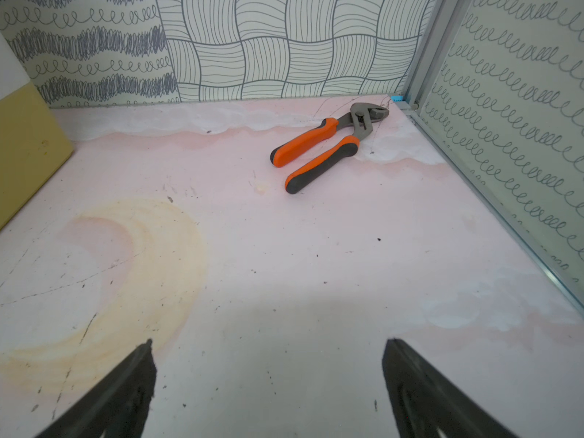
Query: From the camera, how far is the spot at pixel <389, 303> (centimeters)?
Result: 19 centimeters
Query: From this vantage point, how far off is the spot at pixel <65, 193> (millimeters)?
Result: 224 millimeters
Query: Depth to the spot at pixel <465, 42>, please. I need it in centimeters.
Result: 36 centimeters
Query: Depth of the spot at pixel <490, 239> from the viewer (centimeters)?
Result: 24 centimeters
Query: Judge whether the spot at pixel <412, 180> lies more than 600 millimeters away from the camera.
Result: No
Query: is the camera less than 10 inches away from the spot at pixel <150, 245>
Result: Yes
